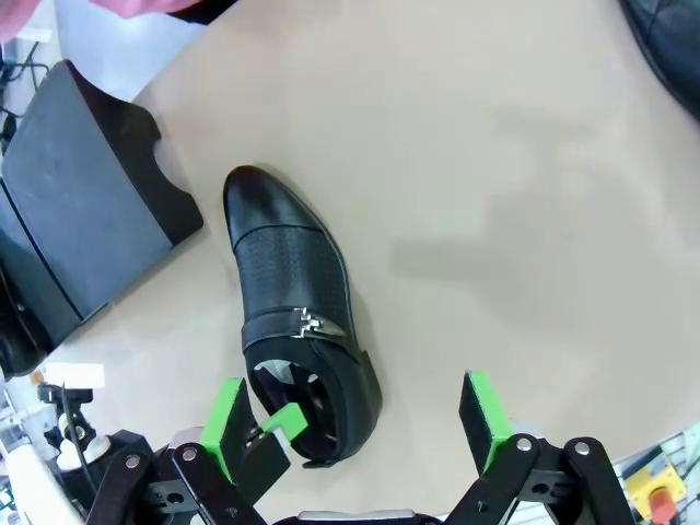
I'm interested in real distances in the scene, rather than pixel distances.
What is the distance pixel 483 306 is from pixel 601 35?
25.9 cm

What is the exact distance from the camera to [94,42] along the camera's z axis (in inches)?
61.87

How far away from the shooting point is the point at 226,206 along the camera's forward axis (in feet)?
1.164

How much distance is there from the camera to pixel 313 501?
0.435 metres

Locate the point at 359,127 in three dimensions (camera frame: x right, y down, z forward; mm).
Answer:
(8, -124, 329)

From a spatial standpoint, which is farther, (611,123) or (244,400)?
(611,123)

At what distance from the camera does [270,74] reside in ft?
1.135

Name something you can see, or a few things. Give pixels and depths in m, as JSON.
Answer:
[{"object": "stand", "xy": [89, 230], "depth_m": 0.369}]

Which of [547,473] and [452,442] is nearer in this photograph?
[547,473]

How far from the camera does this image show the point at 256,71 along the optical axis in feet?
1.147

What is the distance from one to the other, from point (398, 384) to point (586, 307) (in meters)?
0.185

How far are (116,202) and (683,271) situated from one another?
530 millimetres

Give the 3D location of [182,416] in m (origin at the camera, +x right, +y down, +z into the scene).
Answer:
(-0.229, 0.198, 0.484)

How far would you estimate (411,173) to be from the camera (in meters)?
0.322

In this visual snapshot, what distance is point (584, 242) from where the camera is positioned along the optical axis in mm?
283

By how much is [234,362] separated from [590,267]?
1.221 feet

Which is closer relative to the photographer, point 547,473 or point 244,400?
point 547,473

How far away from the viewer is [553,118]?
0.892 feet
